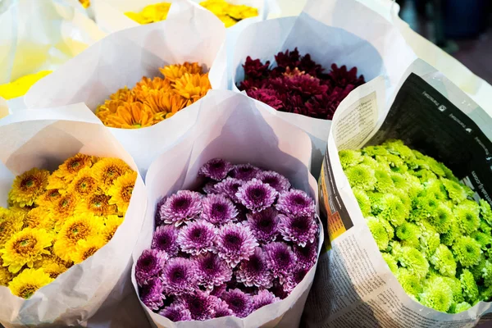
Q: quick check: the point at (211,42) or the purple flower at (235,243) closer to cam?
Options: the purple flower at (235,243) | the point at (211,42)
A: the purple flower at (235,243)
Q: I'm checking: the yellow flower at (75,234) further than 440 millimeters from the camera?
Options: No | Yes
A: Yes
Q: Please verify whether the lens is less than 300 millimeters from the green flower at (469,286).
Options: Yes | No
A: No
